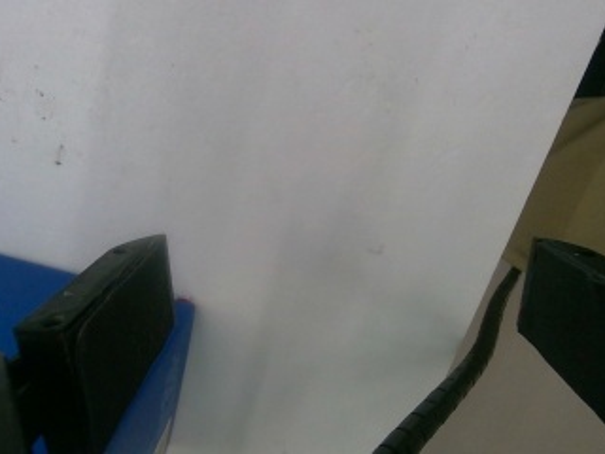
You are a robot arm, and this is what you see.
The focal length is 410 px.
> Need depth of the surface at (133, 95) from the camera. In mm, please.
From the lens, the surface at (133, 95) is about 189 mm away.
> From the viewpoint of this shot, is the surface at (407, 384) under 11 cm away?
no
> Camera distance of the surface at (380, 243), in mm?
Seen from the camera, the surface at (380, 243) lies at a depth of 206 mm.
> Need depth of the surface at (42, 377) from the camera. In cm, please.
The distance from the camera to the surface at (42, 377) is 6.1 cm.
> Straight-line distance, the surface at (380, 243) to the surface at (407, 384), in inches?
The surface at (407, 384) lies at a distance from the surface at (380, 243) of about 3.4 in.
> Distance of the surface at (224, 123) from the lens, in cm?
The distance from the camera to the surface at (224, 123) is 19.1 cm.
